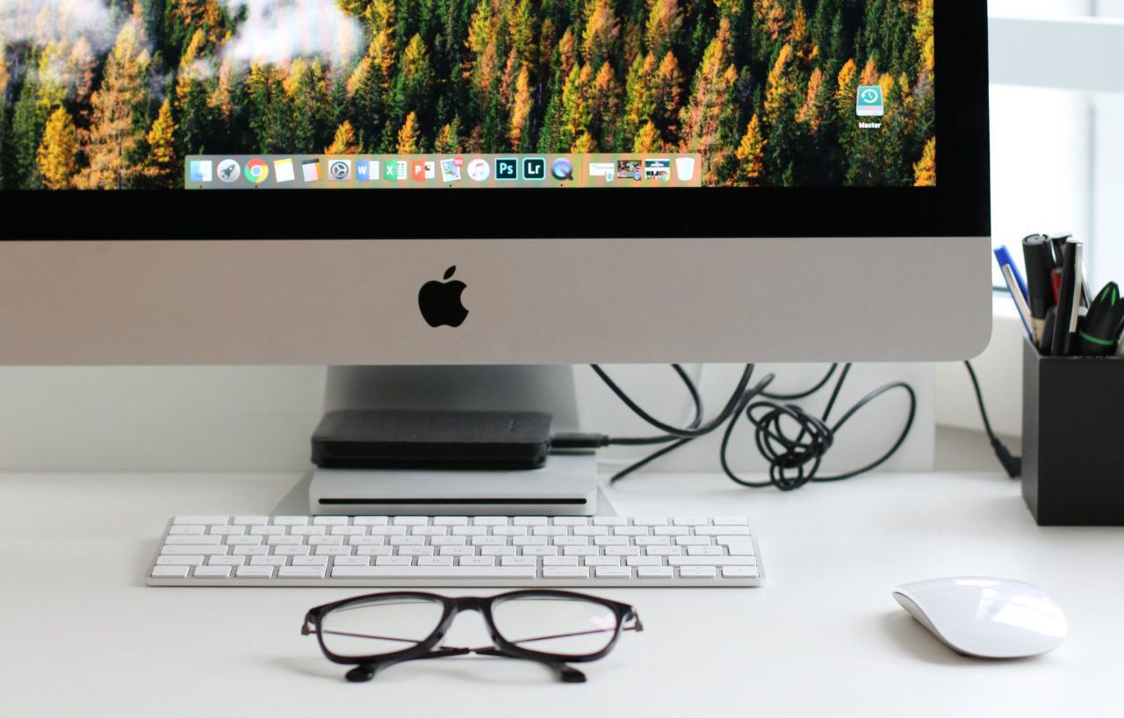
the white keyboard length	10.7 inches
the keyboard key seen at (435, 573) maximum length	4.0 inches
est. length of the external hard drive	4.7 inches
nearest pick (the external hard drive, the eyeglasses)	the eyeglasses
